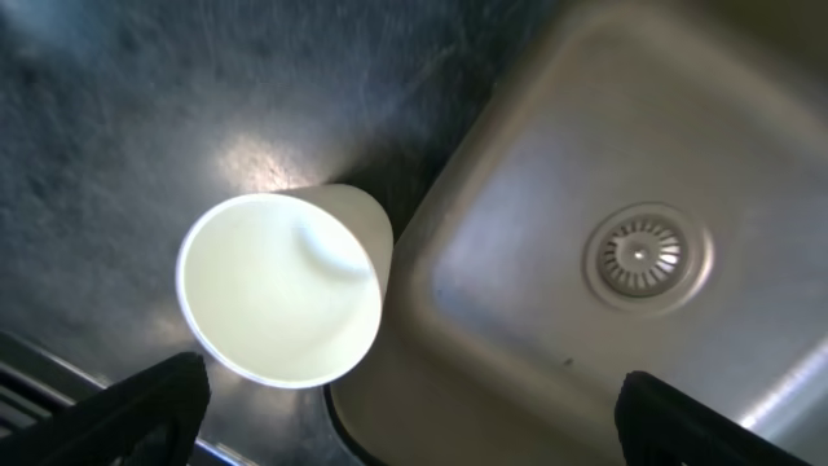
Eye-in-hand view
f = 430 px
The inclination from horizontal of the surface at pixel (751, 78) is 28 degrees.
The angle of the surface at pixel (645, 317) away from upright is 86 degrees.
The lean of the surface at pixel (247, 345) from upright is 10 degrees.
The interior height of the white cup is 83 millimetres.
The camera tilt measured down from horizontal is 74 degrees.
